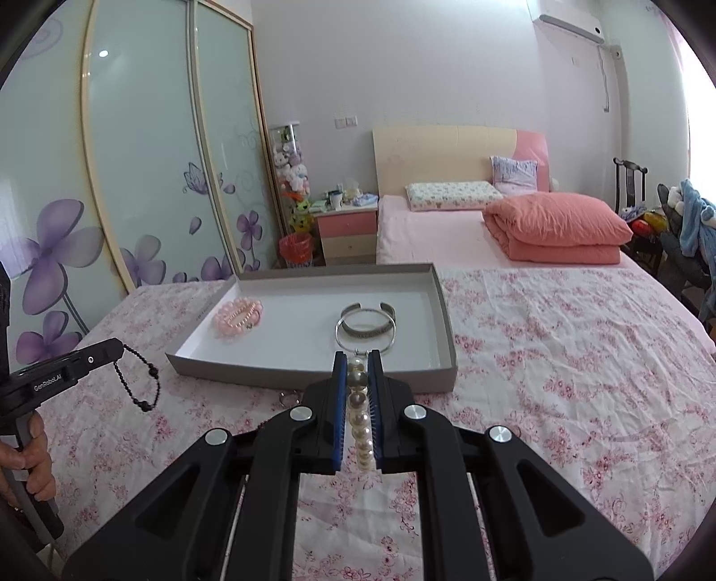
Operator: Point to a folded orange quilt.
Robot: (555, 228)
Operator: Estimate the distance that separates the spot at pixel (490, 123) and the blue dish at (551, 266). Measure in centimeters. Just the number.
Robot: Not in the image.
